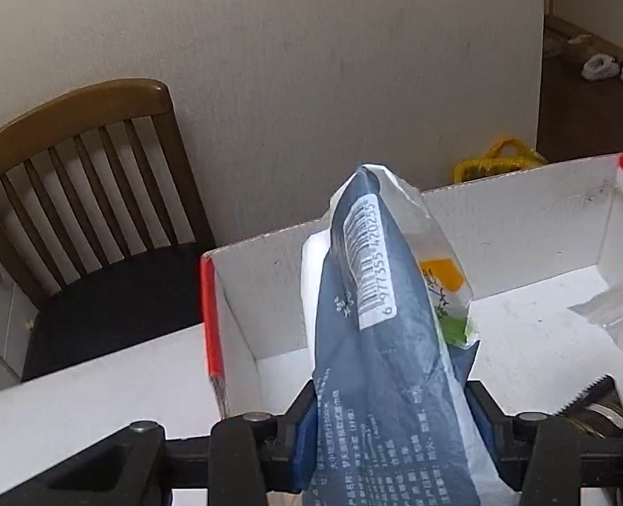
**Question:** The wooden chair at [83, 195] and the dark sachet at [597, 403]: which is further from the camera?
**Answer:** The wooden chair

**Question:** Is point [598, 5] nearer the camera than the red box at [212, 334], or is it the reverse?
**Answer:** The red box at [212, 334]

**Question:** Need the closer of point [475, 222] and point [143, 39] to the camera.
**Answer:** Point [475, 222]

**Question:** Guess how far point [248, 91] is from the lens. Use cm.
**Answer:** Approx. 99.1 centimeters

